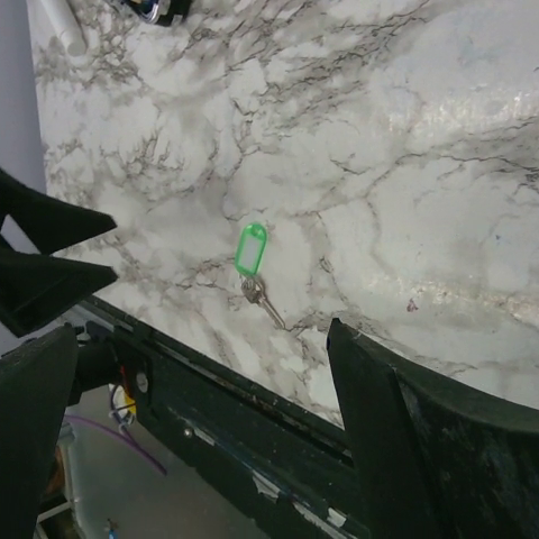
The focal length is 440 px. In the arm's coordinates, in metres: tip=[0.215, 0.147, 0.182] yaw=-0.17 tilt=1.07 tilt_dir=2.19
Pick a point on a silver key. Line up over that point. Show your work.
Silver key: pixel (253, 289)
Spot straight below the gripper: (446, 267)
Offset right in the picture ≈ -0.164 m
Offset up in the picture ≈ -0.043 m
Picture right, in the arm's axes = (cos(yaw), sin(yaw)) = (cos(-0.17), sin(-0.17)) = (0.986, -0.169)
Picture up, in the arm's axes = (-sin(yaw), cos(yaw)) = (0.169, 0.986)
Move = offset right * picture right + offset up * picture up = -0.164 * (0.986, -0.169) + (-0.043) * (0.169, 0.986) = (-0.169, -0.015) m
Target = tip + move = (0.215, 0.147) + (-0.169, -0.015) = (0.046, 0.132) m
Distance to move = sqrt((-0.169)^2 + (-0.015)^2) = 0.170 m
Lined up before the move (within 0.02 m)? 0.170 >= 0.02, so no
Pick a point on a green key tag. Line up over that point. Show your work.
Green key tag: pixel (253, 241)
Spot straight below the gripper: (446, 267)
Offset right in the picture ≈ -0.161 m
Offset up in the picture ≈ -0.001 m
Picture right, in the arm's axes = (cos(yaw), sin(yaw)) = (cos(-0.17), sin(-0.17)) = (0.986, -0.169)
Picture up, in the arm's axes = (-sin(yaw), cos(yaw)) = (0.169, 0.986)
Move = offset right * picture right + offset up * picture up = -0.161 * (0.986, -0.169) + (-0.001) * (0.169, 0.986) = (-0.159, 0.026) m
Target = tip + move = (0.215, 0.147) + (-0.159, 0.026) = (0.056, 0.173) m
Distance to move = sqrt((-0.159)^2 + 0.026^2) = 0.161 m
Lined up before the move (within 0.02 m)? 0.161 >= 0.02, so no
